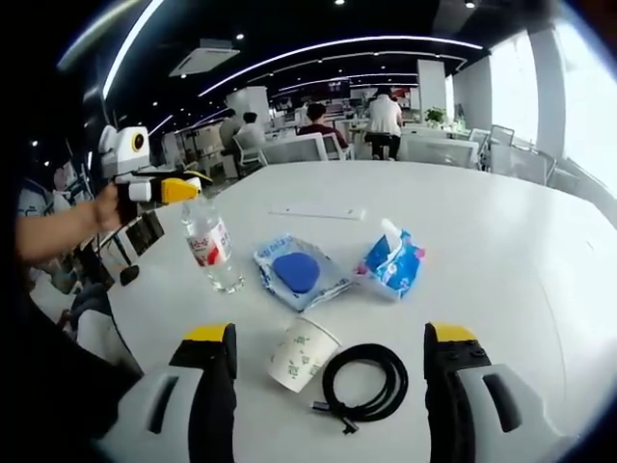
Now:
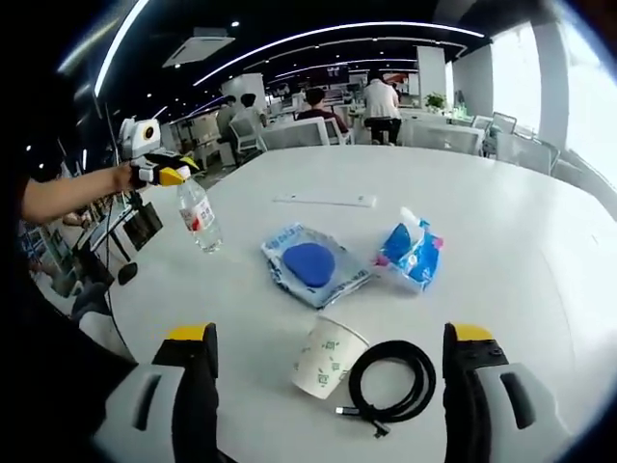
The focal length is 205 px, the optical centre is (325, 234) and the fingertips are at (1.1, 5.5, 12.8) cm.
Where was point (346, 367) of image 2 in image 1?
[317, 363]
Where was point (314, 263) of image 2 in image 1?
[301, 271]
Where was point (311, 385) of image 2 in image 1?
[284, 377]
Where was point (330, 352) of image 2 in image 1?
[300, 346]
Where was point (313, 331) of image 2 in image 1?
[289, 329]
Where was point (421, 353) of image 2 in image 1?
[394, 356]
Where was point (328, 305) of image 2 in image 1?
[308, 308]
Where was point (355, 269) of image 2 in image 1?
[337, 277]
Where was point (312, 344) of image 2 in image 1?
[287, 339]
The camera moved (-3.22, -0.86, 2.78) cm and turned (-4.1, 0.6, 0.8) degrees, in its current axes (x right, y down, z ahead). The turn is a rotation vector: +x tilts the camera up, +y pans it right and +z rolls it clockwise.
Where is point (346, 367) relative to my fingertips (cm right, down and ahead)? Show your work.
In image 1: (317, 363)
Lens distortion: too large to triangulate
Depth ≈ 18.5 cm
Right of the camera ≈ 2.3 cm
Down from the camera ≈ 14.3 cm
From the fingertips = (right, down, depth) - fingertips = (2.3, 14.3, 18.5) - (1.1, 5.5, 12.8) = (1.2, 8.8, 5.7) cm
Between the fingers? no
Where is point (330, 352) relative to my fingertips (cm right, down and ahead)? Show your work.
In image 1: (300, 346)
Lens distortion: too large to triangulate
Depth ≈ 18.4 cm
Right of the camera ≈ 0.5 cm
Down from the camera ≈ 12.0 cm
From the fingertips = (right, down, depth) - fingertips = (0.5, 12.0, 18.4) - (1.1, 5.5, 12.8) = (-0.6, 6.5, 5.6) cm
Between the fingers? no
